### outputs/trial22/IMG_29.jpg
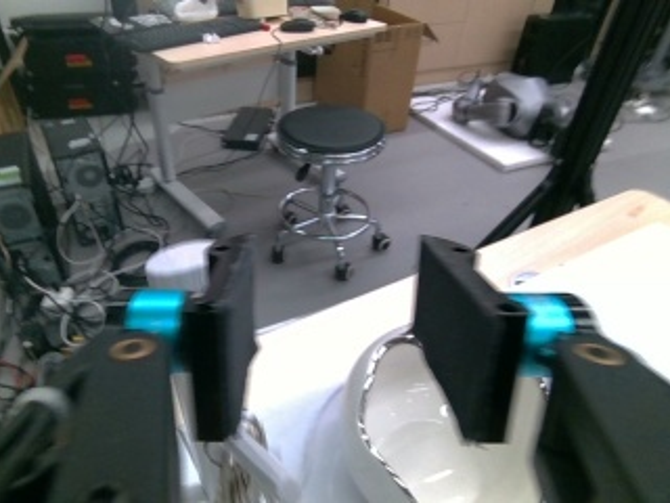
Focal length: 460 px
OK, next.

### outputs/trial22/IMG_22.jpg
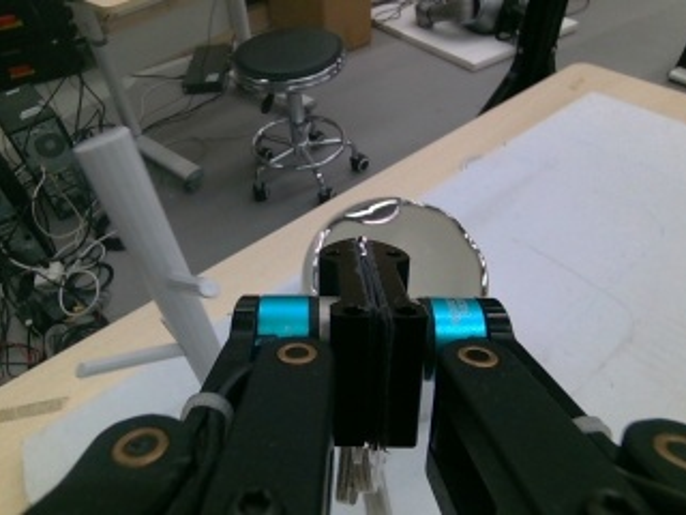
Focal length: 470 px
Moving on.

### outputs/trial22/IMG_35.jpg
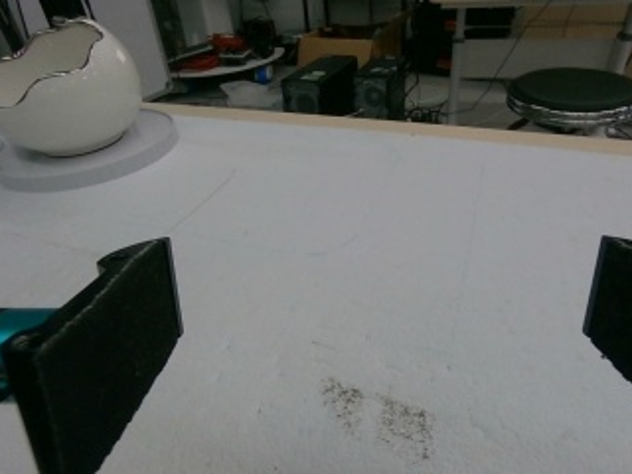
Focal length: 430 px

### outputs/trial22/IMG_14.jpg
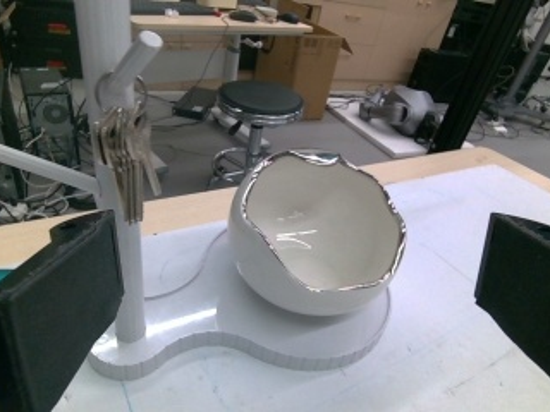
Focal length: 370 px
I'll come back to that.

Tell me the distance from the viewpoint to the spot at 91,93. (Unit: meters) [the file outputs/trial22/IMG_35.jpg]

0.36

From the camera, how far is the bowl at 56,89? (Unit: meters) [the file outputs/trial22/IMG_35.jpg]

0.34

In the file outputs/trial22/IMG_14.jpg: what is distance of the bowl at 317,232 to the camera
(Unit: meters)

0.34

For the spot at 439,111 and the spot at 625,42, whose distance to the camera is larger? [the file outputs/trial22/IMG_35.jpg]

spot at 439,111

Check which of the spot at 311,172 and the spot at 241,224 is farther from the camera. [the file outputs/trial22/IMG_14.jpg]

spot at 311,172

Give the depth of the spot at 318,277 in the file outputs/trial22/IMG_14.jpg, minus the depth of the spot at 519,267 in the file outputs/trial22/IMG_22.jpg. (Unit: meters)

-0.12

